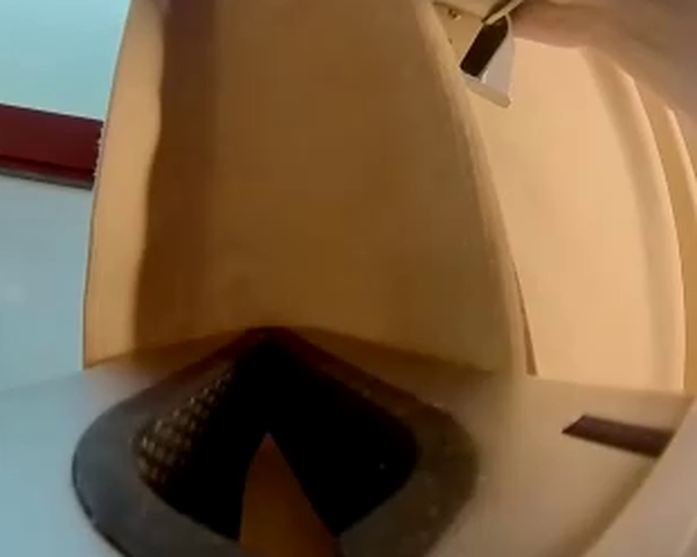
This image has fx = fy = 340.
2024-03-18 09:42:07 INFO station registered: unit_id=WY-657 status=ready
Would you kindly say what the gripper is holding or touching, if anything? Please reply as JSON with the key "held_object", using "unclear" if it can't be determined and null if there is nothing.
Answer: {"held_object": "unclear"}
Determine whether the surface at (x=297, y=86) is located at a distance greater than 10 inches from the camera. (yes/no)
Answer: No.
how far away is the surface at (x=234, y=286) from the camera in this shot
Answer: 4.6 inches.
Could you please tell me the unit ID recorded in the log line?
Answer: The unit ID recorded in the log line is WY-657.
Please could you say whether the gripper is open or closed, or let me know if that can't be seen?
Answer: I can't tell whether the gripper is open or closed, as its jaws can't be clearly made out in this photo.
Depth to the spot at (x=295, y=176), please.
Answer: 4.6 inches.
Is it the surface at (x=151, y=194) or the surface at (x=50, y=156) that's farther from the camera?
Answer: The surface at (x=50, y=156).
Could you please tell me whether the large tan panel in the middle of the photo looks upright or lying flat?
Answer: The large tan panel looks upright.
